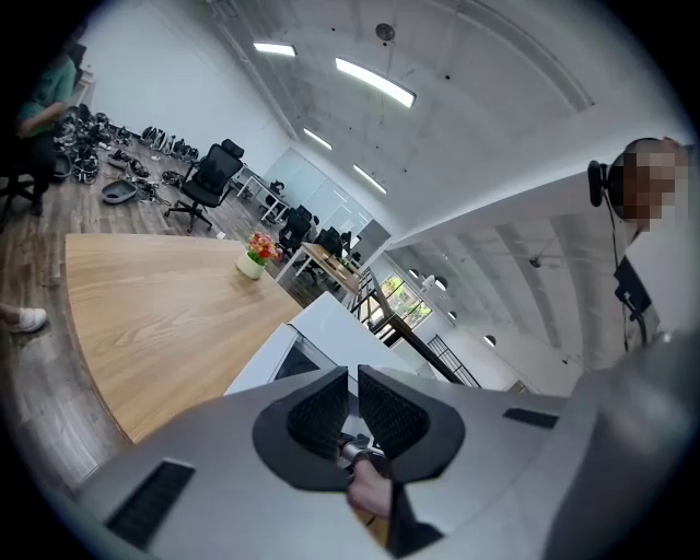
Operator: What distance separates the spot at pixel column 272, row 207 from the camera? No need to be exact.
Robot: 419 cm.
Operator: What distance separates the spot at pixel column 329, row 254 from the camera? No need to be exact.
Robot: 276 cm.
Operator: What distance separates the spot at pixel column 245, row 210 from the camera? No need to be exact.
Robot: 372 cm.
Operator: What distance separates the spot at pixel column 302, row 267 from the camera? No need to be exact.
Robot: 317 cm.
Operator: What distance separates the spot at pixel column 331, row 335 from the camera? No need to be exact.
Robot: 36 cm.
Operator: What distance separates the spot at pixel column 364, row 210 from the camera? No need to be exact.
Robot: 555 cm.
